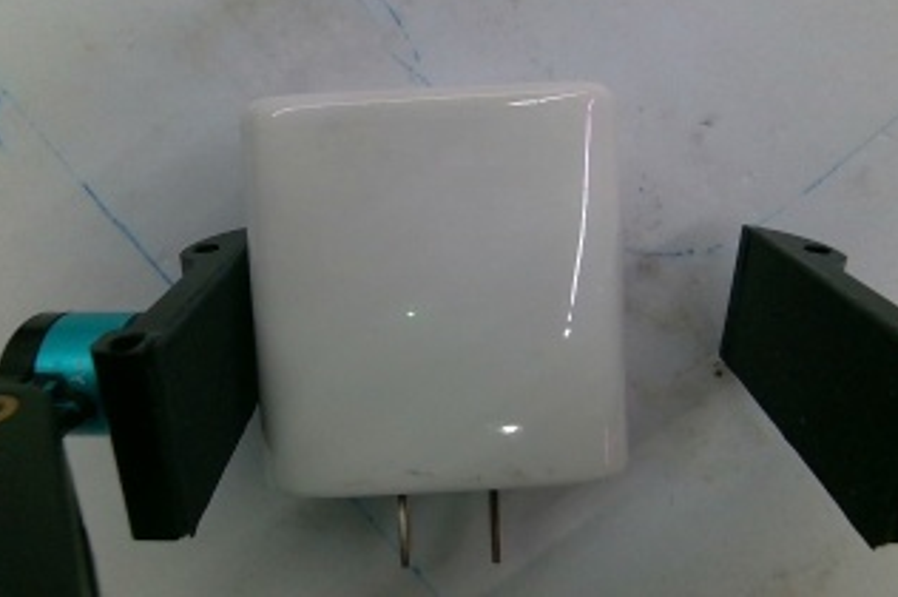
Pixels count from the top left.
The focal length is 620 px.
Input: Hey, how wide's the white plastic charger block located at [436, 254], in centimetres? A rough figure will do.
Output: 4 cm
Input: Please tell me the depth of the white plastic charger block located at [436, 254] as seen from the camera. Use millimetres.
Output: 74 mm
